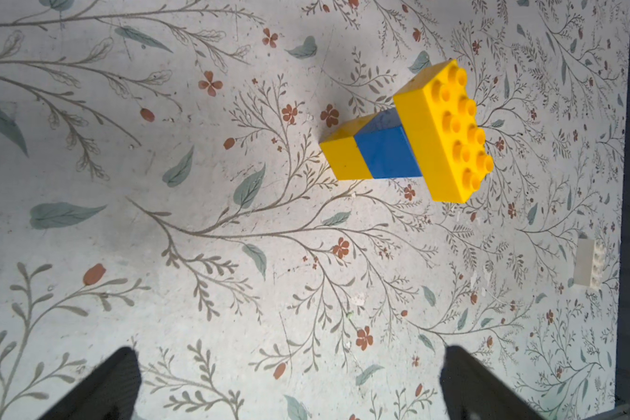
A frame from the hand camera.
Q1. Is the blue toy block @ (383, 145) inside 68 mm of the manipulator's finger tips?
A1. no

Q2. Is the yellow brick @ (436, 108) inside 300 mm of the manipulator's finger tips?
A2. yes

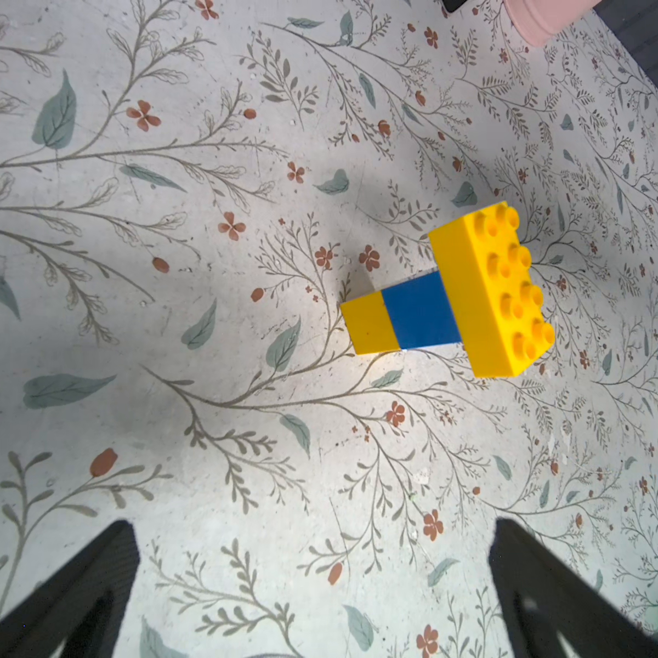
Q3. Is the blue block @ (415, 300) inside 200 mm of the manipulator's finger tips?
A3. yes

